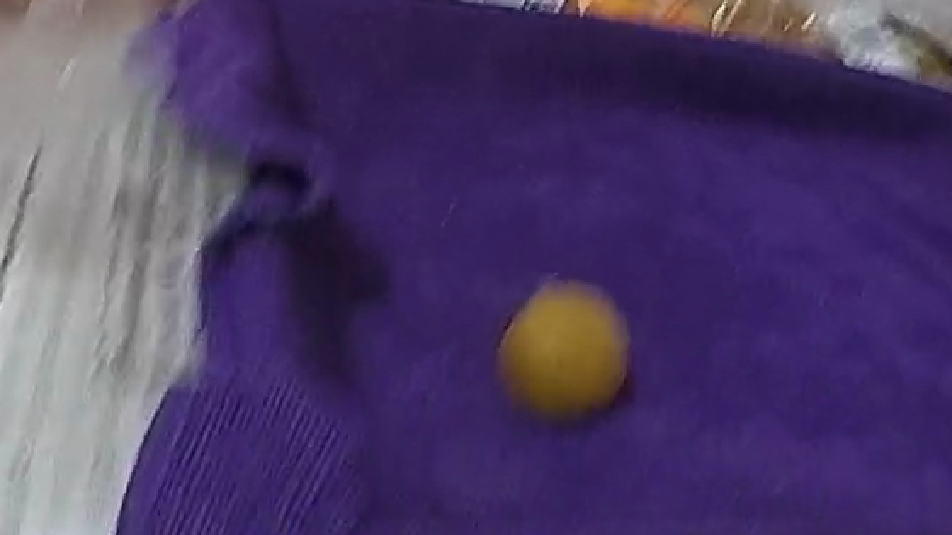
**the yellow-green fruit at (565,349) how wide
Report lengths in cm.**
around 2.6 cm

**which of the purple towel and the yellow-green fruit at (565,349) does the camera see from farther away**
the purple towel

